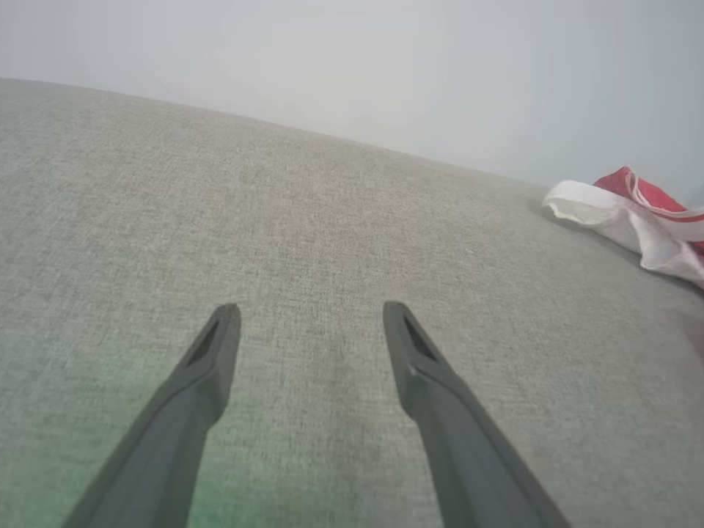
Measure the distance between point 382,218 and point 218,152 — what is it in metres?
0.120

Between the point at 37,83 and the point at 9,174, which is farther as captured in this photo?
the point at 37,83

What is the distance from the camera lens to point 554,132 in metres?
0.552

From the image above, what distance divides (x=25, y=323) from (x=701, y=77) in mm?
773

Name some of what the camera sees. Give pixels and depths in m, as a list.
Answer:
- pale wall [362,59]: 0.466 m

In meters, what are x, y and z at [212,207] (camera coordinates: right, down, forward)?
(-0.075, -0.030, 0.188)

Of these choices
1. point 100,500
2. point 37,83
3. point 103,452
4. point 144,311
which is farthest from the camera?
point 37,83

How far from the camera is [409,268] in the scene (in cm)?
19.2

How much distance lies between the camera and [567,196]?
0.932 feet

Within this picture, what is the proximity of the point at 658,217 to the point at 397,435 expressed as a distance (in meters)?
0.253

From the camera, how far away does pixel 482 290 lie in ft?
0.636

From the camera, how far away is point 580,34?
47.2 cm

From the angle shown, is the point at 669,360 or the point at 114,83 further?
the point at 114,83

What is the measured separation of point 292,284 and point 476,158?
488 mm

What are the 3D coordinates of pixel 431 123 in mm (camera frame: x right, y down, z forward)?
(111, -198, 527)

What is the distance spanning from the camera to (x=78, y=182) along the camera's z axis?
0.584ft

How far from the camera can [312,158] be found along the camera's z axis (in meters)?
0.270

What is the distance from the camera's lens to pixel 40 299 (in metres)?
0.123
